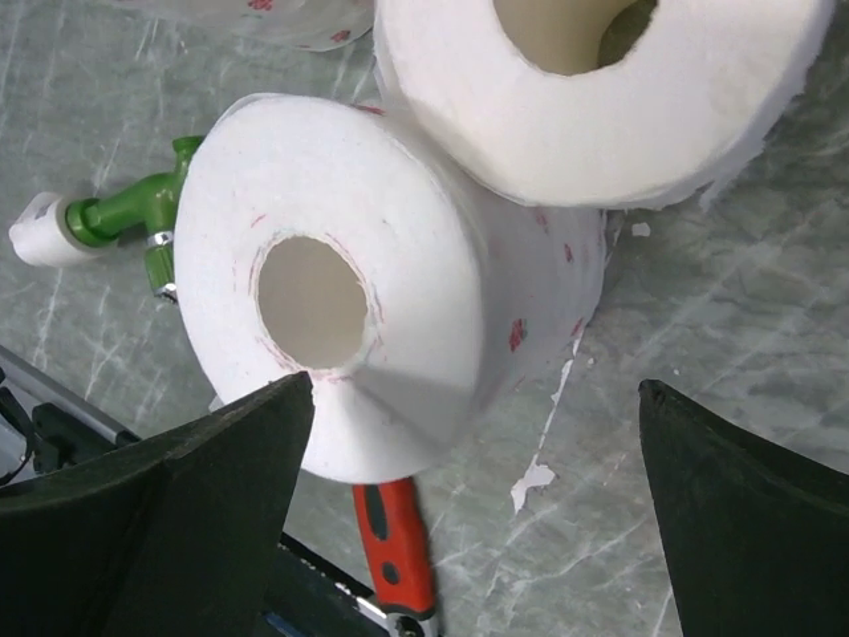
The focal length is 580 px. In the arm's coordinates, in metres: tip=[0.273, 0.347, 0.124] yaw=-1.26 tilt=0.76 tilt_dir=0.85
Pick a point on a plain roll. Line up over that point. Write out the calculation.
Plain roll: at (597, 80)
Going straight down, the gripper lands at: (471, 387)
Offset right in the image ~ 0.028 m
Offset up in the image ~ 0.074 m
Image right, in the arm's axes = (cos(yaw), sin(yaw)) = (cos(-1.26), sin(-1.26)) = (0.306, -0.952)
Image up, in the arm's axes = (-sin(yaw), cos(yaw)) = (0.952, 0.306)
Move = offset right * image right + offset up * image up = 0.028 * (0.306, -0.952) + 0.074 * (0.952, 0.306) = (0.079, -0.004) m
Goal = tip + move = (0.273, 0.347) + (0.079, -0.004) = (0.352, 0.343) m
Length of the move = sqrt(0.079**2 + (-0.004)**2) = 0.079 m
Lined up before moving (within 0.02 m)? 0.079 >= 0.02, so no
